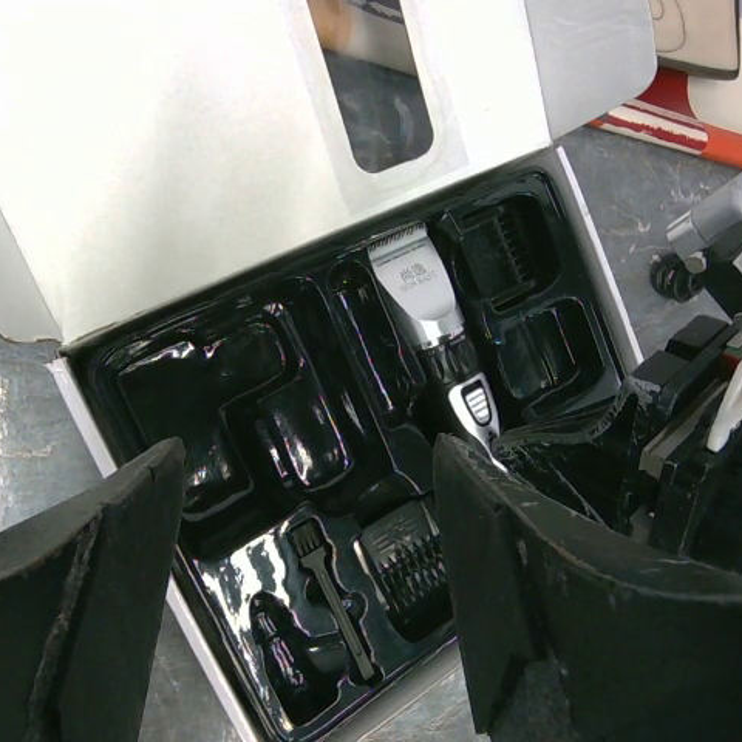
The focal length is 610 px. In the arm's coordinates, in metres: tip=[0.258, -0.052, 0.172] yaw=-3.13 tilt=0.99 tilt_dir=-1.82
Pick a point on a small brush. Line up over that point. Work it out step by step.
Small brush: pixel (308, 540)
Where the gripper would land: (197, 431)
Gap right in the picture ≈ 0.042 m
Gap up in the picture ≈ -0.047 m
Picture right, in the arm's axes = (cos(yaw), sin(yaw)) = (cos(-3.13), sin(-3.13)) = (-1.000, -0.012)
Picture up, in the arm's axes = (-sin(yaw), cos(yaw)) = (0.012, -1.000)
Move = gap right × picture right + gap up × picture up = 0.042 × (-1.000, -0.012) + (-0.047) × (0.012, -1.000) = (-0.043, 0.046) m
Goal = tip + move = (0.258, -0.052) + (-0.043, 0.046) = (0.215, -0.006) m
Distance to move = √((-0.043)² + 0.046²) = 0.063 m
Lined up before moving (within 0.02 m)? 0.063 ≥ 0.02, so no
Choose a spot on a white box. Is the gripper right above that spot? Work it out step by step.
White box: pixel (112, 155)
Where the gripper would land: (197, 431)
Gap right in the picture ≈ -0.044 m
Gap up in the picture ≈ 0.105 m
Picture right, in the arm's axes = (cos(yaw), sin(yaw)) = (cos(-3.13), sin(-3.13)) = (-1.000, -0.012)
Picture up, in the arm's axes = (-sin(yaw), cos(yaw)) = (0.012, -1.000)
Move = gap right × picture right + gap up × picture up = -0.044 × (-1.000, -0.012) + 0.105 × (0.012, -1.000) = (0.045, -0.104) m
Goal = tip + move = (0.258, -0.052) + (0.045, -0.104) = (0.303, -0.156) m
Distance to move = √(0.045² + (-0.104)²) = 0.113 m
Lined up (within 0.02 m)? 0.113 ≥ 0.02, so no
